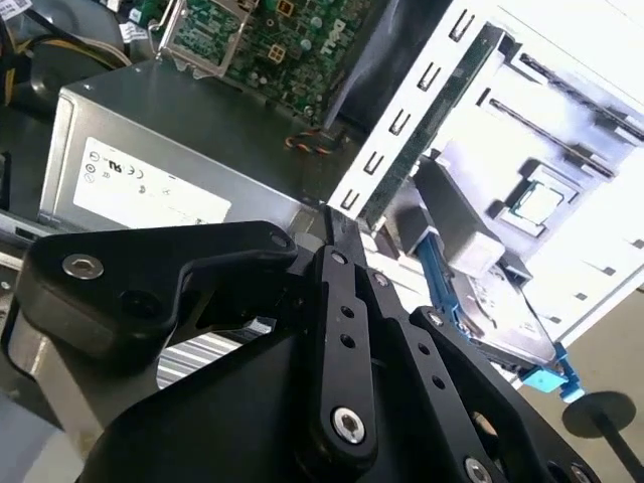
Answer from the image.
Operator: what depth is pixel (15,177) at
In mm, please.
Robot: 262 mm
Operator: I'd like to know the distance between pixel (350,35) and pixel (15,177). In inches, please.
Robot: 10.1 in
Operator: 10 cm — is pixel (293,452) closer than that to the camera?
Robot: yes
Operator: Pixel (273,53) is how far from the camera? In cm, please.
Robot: 30.2 cm
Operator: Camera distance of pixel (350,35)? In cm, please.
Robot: 30.1 cm
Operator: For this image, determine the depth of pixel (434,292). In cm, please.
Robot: 31.4 cm
